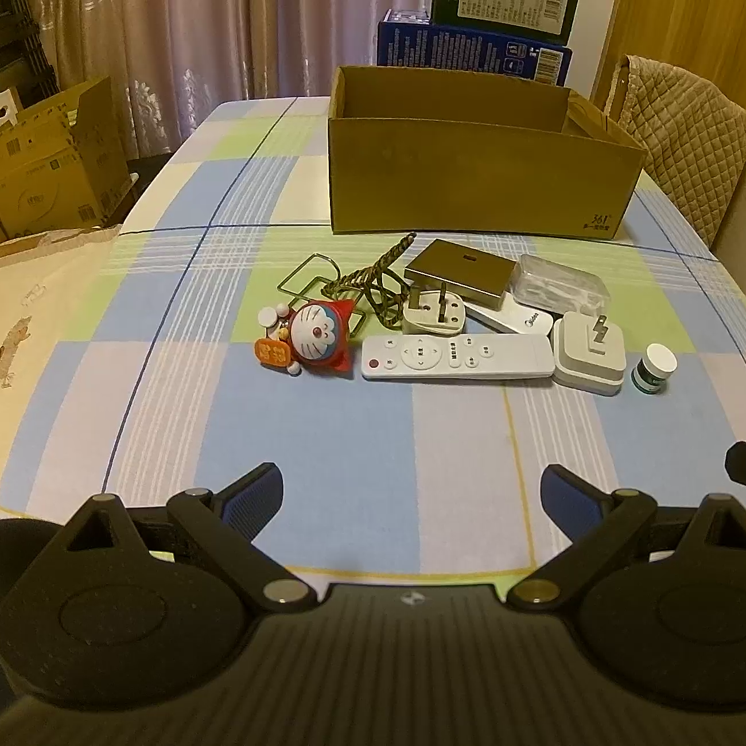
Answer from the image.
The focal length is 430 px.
[request] How much length does the white remote near (395, 356) have? Answer in a sentence.
[reply] That's around 14.7 cm.
[request] What's the camera depth reading for the cardboard box near (427, 148)? Answer in a sentence.
[reply] The camera is 36.0 cm from the cardboard box near (427, 148).
